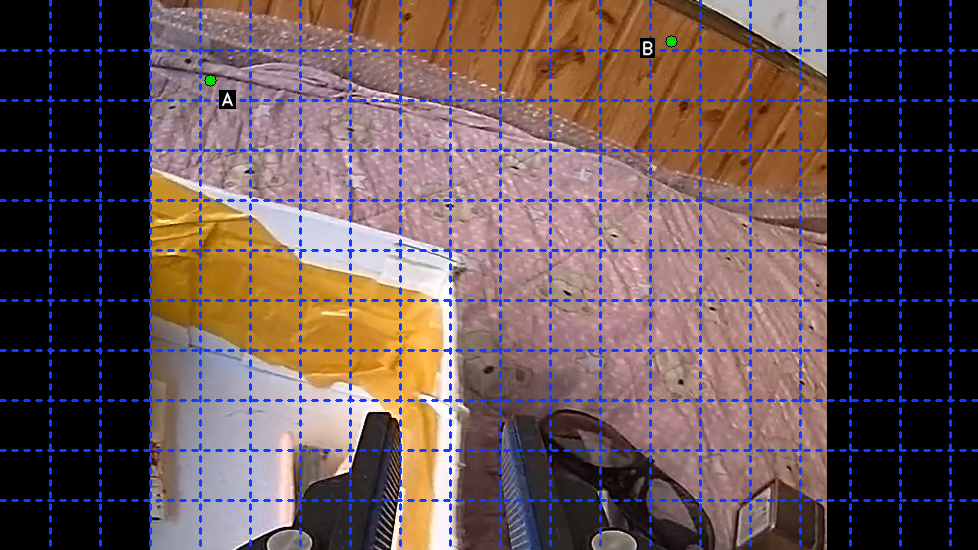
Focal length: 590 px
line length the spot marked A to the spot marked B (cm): 51.0
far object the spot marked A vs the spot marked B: spot marked B
